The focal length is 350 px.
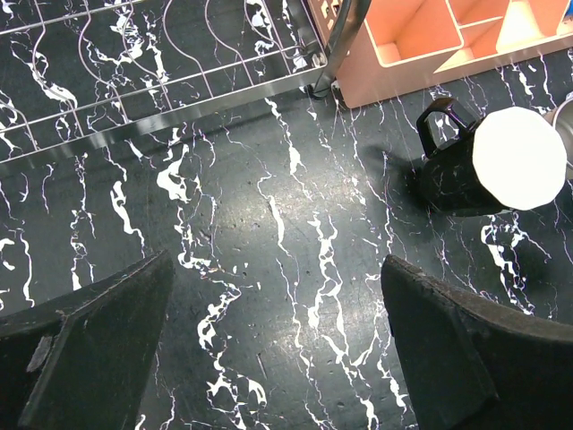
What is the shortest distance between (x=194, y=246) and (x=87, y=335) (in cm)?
26.1

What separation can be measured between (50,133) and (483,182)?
387 mm

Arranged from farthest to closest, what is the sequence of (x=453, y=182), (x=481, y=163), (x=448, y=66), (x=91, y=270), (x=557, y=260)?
1. (x=557, y=260)
2. (x=448, y=66)
3. (x=91, y=270)
4. (x=453, y=182)
5. (x=481, y=163)

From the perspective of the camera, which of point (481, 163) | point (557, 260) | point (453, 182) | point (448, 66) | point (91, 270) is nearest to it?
point (481, 163)

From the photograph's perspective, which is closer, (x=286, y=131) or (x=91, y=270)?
(x=91, y=270)

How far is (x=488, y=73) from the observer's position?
41.1 centimetres

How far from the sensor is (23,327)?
70mm

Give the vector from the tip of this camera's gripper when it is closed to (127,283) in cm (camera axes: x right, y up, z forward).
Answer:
(-4.5, -0.1, -4.2)

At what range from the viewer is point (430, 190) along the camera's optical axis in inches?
13.67

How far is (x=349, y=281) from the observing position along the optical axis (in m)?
0.361

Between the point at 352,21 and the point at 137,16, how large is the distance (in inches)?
9.05

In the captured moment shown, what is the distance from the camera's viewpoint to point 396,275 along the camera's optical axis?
0.130 metres

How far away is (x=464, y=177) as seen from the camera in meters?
0.285

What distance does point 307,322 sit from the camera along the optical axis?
0.351 metres

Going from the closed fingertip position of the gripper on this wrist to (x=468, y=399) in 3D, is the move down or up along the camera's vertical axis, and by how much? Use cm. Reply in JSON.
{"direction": "down", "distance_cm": 2.2}

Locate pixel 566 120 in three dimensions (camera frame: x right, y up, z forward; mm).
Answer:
(294, 99, 356)

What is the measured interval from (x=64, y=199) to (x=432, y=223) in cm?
37.5

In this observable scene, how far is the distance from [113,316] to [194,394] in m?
0.272

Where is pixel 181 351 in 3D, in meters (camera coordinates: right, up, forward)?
(-0.093, -0.127, 0.331)

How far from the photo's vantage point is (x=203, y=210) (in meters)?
0.348

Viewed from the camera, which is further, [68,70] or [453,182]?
[68,70]

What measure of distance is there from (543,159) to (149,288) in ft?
1.018

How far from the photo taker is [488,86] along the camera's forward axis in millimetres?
409

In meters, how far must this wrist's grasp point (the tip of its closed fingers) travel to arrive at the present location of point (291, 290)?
0.210

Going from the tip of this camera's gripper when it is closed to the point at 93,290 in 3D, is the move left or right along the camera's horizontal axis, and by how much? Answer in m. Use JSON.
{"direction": "left", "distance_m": 0.052}

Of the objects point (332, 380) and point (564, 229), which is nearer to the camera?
point (332, 380)

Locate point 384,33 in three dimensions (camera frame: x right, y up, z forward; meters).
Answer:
(0.111, 0.195, 0.369)
